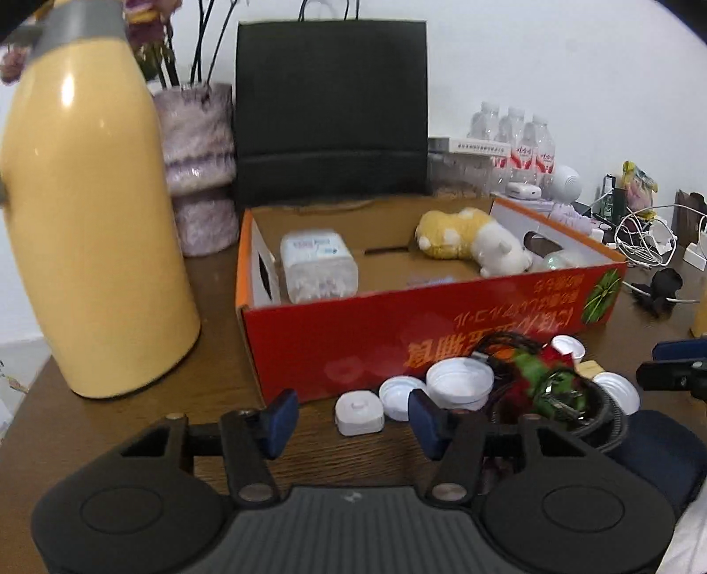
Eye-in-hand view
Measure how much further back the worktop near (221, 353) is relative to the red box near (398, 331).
4.9 centimeters.
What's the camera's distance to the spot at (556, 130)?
49.9 centimeters.
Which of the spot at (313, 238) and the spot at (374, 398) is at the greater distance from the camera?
The spot at (313, 238).
